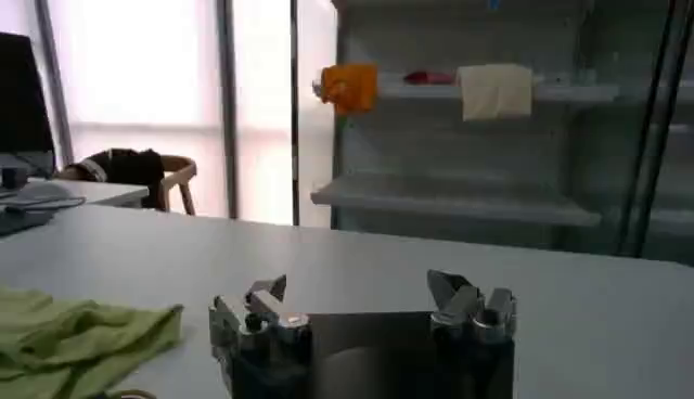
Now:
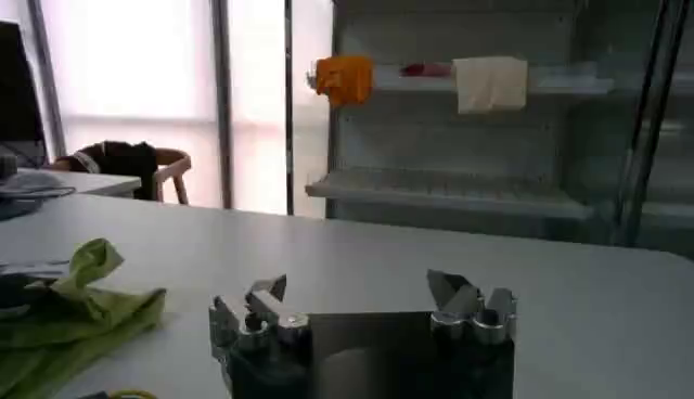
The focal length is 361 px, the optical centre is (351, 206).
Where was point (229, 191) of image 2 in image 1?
[234, 199]
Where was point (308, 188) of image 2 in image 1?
[314, 195]
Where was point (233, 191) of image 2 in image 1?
[239, 199]
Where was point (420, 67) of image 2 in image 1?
[424, 75]
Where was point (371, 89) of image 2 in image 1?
[376, 97]
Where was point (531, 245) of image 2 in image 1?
[540, 256]
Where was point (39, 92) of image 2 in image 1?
[48, 100]
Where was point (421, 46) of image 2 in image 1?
[425, 53]
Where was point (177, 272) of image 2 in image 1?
[188, 286]
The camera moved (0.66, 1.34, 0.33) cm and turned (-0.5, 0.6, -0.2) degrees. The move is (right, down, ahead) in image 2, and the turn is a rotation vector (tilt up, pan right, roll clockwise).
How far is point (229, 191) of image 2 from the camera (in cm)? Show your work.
Match in image 1: (234, 199)
Lens distortion: small
Corrected for the turn = (234, 199) rotated by (0.5, -0.6, 0.2) degrees = (230, 195)
Parallax in y = 195 - 191 = 4 px, too small to triangulate
Estimated depth: about 203.8 cm
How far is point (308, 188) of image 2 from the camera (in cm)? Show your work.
Match in image 1: (314, 195)
Lens distortion: small
Corrected for the turn = (314, 195) rotated by (0.5, -0.6, 0.2) degrees = (310, 192)
Parallax in y = 192 - 188 = 4 px, too small to triangulate
Estimated depth: about 124.8 cm
